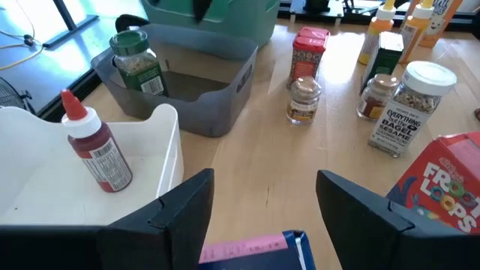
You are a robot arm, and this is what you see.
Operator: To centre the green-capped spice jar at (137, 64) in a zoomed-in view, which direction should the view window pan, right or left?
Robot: Left.
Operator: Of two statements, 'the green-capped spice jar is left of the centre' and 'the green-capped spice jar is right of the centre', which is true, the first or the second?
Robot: The first.
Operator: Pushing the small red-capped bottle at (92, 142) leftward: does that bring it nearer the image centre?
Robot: No.
